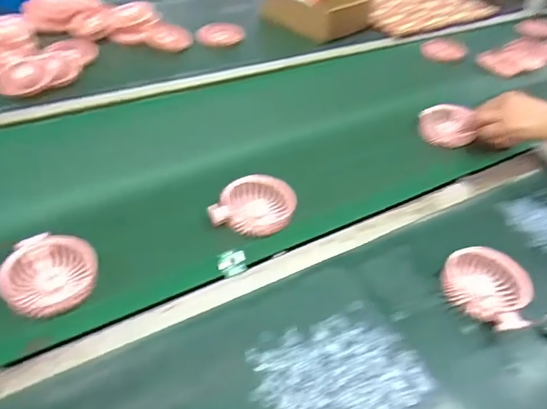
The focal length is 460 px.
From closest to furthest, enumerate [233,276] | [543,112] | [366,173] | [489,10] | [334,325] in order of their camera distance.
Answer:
[334,325] < [233,276] < [543,112] < [366,173] < [489,10]

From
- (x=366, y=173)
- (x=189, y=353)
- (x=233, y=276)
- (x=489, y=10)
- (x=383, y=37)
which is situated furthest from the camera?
(x=489, y=10)

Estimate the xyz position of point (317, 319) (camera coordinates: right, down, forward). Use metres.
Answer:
(0.046, 0.122, 0.483)

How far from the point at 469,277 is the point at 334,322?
17.9cm

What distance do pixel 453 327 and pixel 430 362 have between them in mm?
64

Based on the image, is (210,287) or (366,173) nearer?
(210,287)

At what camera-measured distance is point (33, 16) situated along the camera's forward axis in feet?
2.874

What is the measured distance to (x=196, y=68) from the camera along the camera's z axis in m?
0.898

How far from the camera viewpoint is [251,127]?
0.911 metres

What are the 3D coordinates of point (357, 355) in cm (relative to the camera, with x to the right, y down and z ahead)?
(8.5, 15.4, 46.3)

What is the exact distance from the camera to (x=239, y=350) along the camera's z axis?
44.6cm

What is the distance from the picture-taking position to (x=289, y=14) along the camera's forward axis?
0.986 m

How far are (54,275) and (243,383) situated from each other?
233 millimetres

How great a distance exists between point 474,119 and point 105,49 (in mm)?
687

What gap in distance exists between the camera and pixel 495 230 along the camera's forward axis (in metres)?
0.632

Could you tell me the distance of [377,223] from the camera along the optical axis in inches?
24.09

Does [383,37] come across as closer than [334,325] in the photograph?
No

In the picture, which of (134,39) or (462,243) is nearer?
(462,243)

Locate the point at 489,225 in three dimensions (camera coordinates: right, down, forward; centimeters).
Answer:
(29.6, 2.9, 63.6)

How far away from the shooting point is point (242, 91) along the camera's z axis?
2.903 feet

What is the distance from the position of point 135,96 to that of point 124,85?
0.035 metres

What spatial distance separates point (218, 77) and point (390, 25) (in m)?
0.462

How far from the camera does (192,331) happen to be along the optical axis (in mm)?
451
